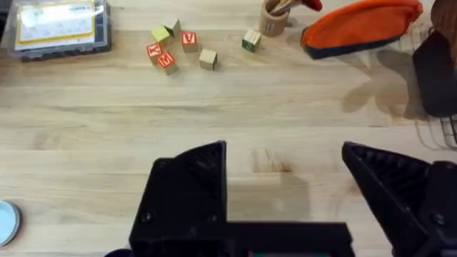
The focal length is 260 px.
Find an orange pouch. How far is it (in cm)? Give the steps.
Pixel: (368, 23)
Edges: (301, 38), (420, 13)
Apparent span = √((420 - 301)² + (38 - 13)²) = 122 px
Actual span ≈ 23.2 cm
Distance from the camera = focal length × actual span / apparent span = 260 × 23.2 / 122 = 49.4 cm
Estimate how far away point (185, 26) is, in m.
0.586
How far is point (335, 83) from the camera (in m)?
0.546
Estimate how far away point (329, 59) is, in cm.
56.1
